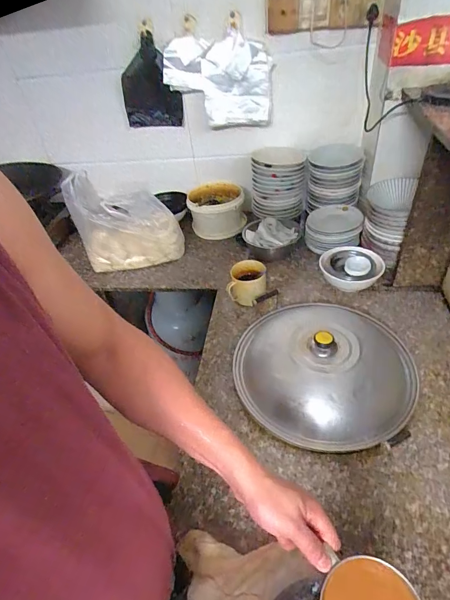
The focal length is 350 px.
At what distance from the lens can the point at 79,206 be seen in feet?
3.463

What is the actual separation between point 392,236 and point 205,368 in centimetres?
63.8

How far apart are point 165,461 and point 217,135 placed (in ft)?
3.516

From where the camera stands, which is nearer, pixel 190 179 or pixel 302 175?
pixel 302 175

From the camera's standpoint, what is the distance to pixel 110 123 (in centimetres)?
134.7

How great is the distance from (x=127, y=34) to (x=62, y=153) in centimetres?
51.6

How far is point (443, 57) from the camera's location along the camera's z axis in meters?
0.888

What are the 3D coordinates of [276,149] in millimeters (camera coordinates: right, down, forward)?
(180, -531, 1237)

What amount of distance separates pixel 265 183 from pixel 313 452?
87.8 cm

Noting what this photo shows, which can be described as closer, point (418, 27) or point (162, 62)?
point (418, 27)

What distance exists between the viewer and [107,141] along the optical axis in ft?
4.576

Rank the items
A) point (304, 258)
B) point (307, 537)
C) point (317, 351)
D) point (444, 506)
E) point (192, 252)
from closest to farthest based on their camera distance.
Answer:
point (307, 537), point (444, 506), point (317, 351), point (304, 258), point (192, 252)

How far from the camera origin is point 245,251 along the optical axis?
4.128ft

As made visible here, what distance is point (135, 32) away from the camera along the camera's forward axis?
1.153 metres

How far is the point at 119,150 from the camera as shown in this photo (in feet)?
4.618

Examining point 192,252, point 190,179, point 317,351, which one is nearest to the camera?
point 317,351

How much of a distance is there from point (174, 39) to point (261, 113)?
14.41 inches

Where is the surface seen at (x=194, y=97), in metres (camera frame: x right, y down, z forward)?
(-0.104, -0.688, 1.194)

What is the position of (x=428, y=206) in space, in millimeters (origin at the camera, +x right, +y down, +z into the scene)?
(498, -229, 858)

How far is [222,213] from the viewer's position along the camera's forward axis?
1244 millimetres

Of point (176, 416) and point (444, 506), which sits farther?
point (444, 506)

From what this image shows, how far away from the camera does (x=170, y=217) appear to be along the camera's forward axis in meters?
1.246

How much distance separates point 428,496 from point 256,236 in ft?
2.695
